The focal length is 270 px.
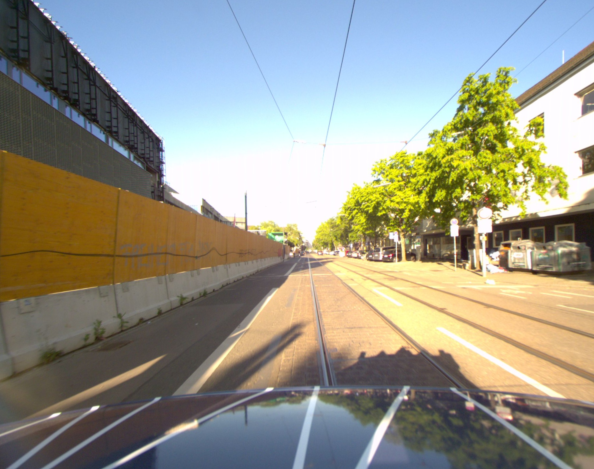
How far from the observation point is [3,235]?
3929mm

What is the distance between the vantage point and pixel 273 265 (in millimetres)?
30549

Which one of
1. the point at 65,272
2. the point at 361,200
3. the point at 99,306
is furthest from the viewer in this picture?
the point at 361,200

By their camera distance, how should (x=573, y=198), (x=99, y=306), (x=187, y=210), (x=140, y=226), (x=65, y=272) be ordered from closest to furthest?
1. (x=65, y=272)
2. (x=99, y=306)
3. (x=140, y=226)
4. (x=573, y=198)
5. (x=187, y=210)

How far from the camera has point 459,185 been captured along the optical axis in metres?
14.1

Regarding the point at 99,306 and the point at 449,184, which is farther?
the point at 449,184

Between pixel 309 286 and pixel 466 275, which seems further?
pixel 466 275

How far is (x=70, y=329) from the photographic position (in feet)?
15.5

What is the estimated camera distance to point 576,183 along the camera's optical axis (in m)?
13.8

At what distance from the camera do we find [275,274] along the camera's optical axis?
772 inches

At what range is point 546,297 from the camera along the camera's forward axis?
775cm

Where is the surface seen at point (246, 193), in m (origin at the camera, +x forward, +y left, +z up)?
(37.99, 6.85, 5.50)

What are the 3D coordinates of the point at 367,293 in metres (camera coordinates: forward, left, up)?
(9.50, -2.63, -2.19)

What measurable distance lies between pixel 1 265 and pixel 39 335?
3.83 ft

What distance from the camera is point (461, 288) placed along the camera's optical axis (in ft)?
32.3

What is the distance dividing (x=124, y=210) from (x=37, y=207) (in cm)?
178

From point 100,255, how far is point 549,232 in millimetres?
22159

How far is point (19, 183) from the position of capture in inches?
162

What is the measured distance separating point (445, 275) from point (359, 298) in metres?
9.76

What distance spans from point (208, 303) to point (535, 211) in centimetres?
2062

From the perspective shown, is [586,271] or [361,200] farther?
[361,200]

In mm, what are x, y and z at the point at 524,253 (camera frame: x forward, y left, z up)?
(12733, -11781, -987)

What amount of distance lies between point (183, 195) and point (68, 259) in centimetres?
7204
